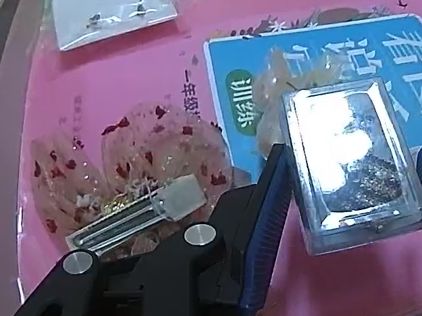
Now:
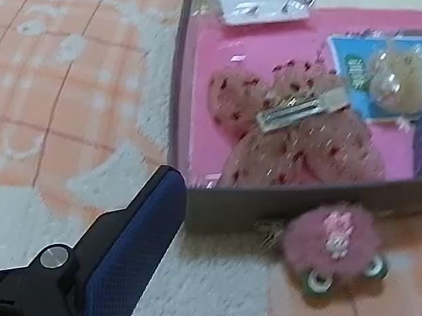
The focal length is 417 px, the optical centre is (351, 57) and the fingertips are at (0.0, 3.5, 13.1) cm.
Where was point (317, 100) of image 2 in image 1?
[155, 198]
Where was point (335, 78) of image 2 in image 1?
[191, 140]
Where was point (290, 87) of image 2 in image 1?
[117, 174]
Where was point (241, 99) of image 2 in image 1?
[51, 202]
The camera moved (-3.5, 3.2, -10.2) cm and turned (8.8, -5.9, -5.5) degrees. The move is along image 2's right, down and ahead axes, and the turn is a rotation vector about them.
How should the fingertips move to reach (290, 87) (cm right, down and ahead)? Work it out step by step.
Same point in image 1: (117, 174)
Lens distortion: too large to triangulate
Estimated depth ≈ 21.6 cm
Right of the camera = (x - centre x) * depth / focal length = (290 - 351) * 21.6 / 417 = -3.2 cm
Down from the camera = (y - centre y) * depth / focal length = (87 - 57) * 21.6 / 417 = 1.6 cm
From the fingertips = (right, down, depth) - fingertips = (-3.2, 1.6, 21.6) - (0.0, 3.5, 13.1) = (-3.2, -1.9, 8.5) cm
Between the fingers? no
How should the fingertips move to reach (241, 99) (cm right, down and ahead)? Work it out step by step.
Same point in image 1: (51, 202)
Lens distortion: too large to triangulate
Estimated depth ≈ 20.9 cm
Right of the camera ≈ -5.7 cm
Down from the camera ≈ 2.2 cm
From the fingertips = (right, down, depth) - fingertips = (-5.7, 2.2, 20.9) - (0.0, 3.5, 13.1) = (-5.7, -1.3, 7.8) cm
Between the fingers? no
